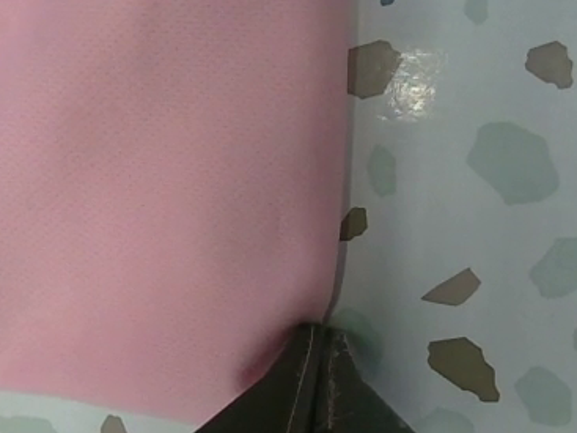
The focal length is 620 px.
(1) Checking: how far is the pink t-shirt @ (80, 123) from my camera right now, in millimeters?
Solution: Depth: 150mm.
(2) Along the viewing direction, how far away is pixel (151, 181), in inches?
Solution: Maybe 5.9in.
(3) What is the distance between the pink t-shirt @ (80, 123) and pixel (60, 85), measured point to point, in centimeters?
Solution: That's roughly 0.9cm.
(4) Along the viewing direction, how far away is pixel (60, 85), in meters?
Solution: Around 0.148m.
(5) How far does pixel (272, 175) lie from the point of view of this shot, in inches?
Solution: Somewhere near 5.6in.
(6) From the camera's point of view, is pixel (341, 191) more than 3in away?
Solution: yep
